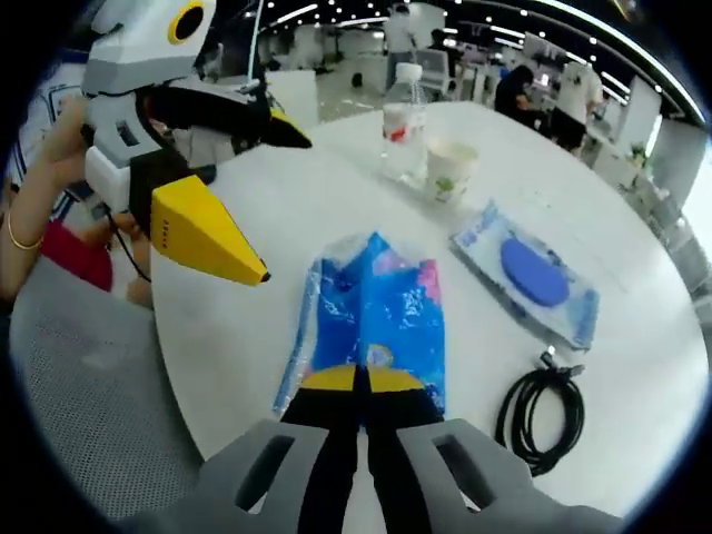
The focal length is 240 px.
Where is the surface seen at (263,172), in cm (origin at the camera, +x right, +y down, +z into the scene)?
(-17.0, -15.8, 36.7)

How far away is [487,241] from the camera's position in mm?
256

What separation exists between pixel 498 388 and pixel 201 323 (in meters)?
0.294

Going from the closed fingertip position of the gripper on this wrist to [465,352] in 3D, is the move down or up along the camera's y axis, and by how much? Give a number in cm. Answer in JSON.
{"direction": "down", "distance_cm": 2.4}

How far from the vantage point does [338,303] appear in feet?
0.550

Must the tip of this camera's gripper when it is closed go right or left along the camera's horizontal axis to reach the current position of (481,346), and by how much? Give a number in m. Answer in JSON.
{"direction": "right", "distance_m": 0.100}

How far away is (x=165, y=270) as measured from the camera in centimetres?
23.8

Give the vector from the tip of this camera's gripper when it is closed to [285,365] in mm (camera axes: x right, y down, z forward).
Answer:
(-75, 32, 53)

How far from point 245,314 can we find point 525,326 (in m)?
0.285

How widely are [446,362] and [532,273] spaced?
0.151 meters

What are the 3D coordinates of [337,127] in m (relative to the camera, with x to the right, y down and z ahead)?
(-0.053, -0.318, 0.487)

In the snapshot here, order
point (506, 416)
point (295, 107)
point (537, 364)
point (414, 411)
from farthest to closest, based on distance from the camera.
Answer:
point (295, 107) → point (537, 364) → point (506, 416) → point (414, 411)

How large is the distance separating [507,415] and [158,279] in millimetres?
423

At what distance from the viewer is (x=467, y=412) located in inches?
5.99

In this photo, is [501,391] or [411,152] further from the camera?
[411,152]

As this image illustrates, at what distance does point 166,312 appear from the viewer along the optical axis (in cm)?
20.3

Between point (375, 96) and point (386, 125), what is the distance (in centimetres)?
412.6

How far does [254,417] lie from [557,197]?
593mm

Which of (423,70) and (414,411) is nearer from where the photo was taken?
(414,411)

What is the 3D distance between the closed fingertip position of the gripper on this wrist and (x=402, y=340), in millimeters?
22

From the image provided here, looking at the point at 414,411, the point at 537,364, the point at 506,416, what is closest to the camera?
the point at 414,411

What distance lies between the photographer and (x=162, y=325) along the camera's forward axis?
19.2cm

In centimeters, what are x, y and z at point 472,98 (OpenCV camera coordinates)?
(164.1, -242.1, 255.4)

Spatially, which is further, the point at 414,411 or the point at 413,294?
the point at 413,294

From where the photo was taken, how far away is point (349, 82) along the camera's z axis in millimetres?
3867

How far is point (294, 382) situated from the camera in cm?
17.0

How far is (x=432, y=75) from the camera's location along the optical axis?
1.969 m
